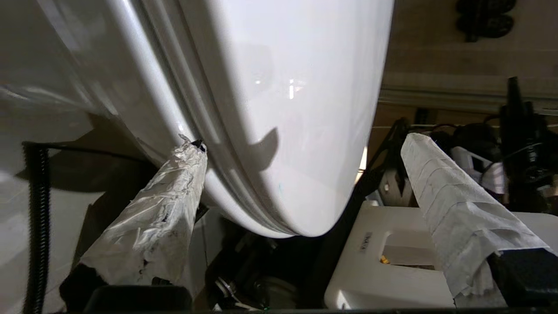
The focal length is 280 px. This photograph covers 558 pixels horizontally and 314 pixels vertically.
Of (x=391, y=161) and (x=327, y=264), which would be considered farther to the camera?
(x=391, y=161)

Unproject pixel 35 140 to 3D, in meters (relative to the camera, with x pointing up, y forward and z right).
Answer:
(0.033, 0.433, -0.376)

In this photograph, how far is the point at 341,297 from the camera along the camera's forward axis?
1.190 feet

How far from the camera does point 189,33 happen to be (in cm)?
11.4

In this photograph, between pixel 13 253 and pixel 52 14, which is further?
pixel 13 253

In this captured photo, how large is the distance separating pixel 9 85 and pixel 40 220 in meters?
0.21

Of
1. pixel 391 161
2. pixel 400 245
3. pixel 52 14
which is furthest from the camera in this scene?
pixel 391 161

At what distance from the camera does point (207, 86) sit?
0.425 feet

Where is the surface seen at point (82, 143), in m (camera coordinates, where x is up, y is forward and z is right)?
(0.032, 0.493, -0.346)

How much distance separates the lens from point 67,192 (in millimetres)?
474

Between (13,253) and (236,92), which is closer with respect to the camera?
(236,92)

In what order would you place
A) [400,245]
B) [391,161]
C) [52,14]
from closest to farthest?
1. [52,14]
2. [400,245]
3. [391,161]

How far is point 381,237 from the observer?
39.6 cm

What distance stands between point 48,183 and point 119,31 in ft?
1.51

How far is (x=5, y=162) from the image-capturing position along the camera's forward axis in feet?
1.33

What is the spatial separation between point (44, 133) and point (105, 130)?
0.320ft

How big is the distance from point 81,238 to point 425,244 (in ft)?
1.88

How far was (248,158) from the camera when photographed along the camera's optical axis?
0.16 m

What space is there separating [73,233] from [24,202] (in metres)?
0.09

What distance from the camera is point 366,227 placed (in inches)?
16.39

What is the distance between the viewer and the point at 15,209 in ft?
1.38

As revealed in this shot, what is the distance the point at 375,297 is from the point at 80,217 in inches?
19.67

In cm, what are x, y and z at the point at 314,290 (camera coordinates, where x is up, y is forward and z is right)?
(-18.2, 39.8, 5.0)
